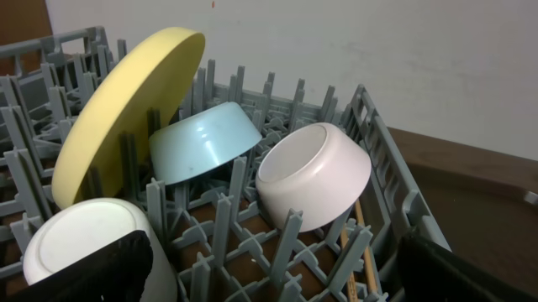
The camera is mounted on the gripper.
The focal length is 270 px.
Horizontal and vertical move so the jaws point at the round yellow plate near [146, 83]? Give it in centimetres. Just the number. Use signs: + is right and down.
[-7.3, -3.7]

On which side, left or right, of the fingers is the light blue bowl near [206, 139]?
left

What's the along-axis gap between the gripper tips and the light blue bowl? Give it in centimetres. Just the number.
14.8

